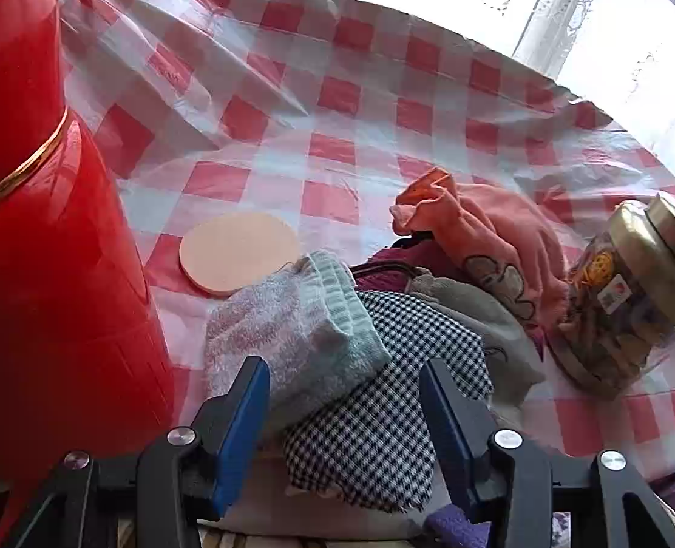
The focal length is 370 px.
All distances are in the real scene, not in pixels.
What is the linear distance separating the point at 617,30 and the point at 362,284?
2.638 feet

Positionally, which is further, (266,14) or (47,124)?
(266,14)

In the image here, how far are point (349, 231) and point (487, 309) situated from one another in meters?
0.154

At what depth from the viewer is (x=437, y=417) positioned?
94 millimetres

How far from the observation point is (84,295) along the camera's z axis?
0.091 meters

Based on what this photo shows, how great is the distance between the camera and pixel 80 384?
94mm

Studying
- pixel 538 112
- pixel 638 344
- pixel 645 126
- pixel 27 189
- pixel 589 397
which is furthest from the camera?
pixel 645 126

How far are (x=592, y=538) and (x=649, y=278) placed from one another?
0.805ft

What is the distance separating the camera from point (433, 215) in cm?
22.6

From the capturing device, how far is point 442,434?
0.089 metres

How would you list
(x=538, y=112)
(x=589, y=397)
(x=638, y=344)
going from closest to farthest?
(x=638, y=344) < (x=589, y=397) < (x=538, y=112)

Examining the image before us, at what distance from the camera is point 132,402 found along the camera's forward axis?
125 mm

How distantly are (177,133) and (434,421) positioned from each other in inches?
13.96

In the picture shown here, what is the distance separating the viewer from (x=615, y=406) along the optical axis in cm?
27.3

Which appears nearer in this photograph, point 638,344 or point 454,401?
point 454,401

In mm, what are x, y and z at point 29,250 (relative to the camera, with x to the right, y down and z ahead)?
(-77, -5, 70)

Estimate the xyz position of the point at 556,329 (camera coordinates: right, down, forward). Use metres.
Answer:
(0.198, 0.052, 0.297)

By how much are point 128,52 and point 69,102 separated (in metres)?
0.079

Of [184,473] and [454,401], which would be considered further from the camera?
[454,401]

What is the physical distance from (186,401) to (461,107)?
0.537 metres

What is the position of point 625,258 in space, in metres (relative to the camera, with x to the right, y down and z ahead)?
(0.222, -0.011, 0.226)

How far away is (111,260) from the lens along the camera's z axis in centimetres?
10.4

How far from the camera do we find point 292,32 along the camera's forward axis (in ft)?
1.507
